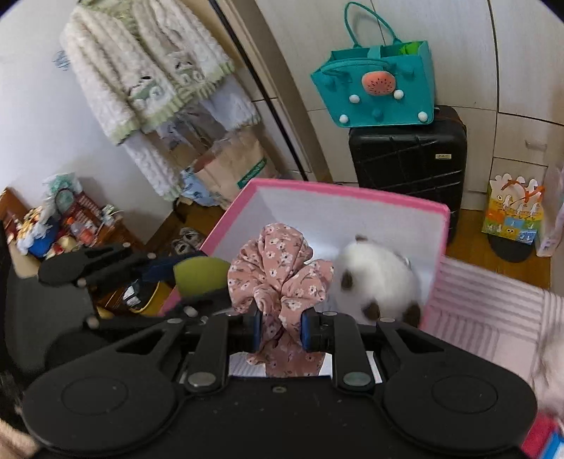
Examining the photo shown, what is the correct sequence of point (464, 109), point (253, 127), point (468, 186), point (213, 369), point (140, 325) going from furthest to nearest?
point (253, 127) → point (468, 186) → point (464, 109) → point (140, 325) → point (213, 369)

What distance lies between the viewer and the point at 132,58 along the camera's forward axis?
63.4 centimetres

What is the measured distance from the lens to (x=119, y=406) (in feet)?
0.13

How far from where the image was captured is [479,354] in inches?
7.32

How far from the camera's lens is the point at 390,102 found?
56.4cm

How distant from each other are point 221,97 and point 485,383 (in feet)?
4.03

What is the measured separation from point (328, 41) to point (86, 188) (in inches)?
54.12

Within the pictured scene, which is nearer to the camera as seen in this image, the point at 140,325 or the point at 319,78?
the point at 140,325

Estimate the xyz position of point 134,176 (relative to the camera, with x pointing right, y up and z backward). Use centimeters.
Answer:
(-87.3, 41.1, -139.2)

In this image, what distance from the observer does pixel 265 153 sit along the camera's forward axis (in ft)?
3.98

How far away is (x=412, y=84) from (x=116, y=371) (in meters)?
0.71

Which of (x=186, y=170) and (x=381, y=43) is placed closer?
(x=381, y=43)

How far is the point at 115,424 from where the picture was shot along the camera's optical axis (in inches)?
1.36

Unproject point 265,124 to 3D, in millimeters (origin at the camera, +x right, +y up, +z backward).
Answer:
(-66, 584, -1192)

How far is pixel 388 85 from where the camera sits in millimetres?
506

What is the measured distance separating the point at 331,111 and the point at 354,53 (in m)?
0.21

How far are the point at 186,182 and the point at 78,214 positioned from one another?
1.935 feet

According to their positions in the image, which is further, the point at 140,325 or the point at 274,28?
the point at 274,28

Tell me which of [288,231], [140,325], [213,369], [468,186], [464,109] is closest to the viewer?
[213,369]

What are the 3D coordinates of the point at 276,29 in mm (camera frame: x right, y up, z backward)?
(-6, 707, -653)

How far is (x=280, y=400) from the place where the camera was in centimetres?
5.0

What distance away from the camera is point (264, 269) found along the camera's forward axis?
15.2cm

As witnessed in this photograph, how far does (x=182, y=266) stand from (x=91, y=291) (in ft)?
0.24
